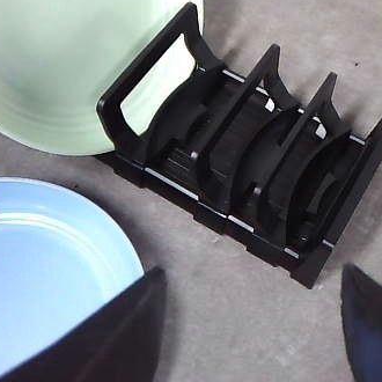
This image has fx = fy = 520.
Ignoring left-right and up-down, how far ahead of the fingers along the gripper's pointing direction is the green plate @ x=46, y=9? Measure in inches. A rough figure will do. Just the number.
10
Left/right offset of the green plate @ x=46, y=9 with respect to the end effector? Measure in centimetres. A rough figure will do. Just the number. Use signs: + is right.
-13
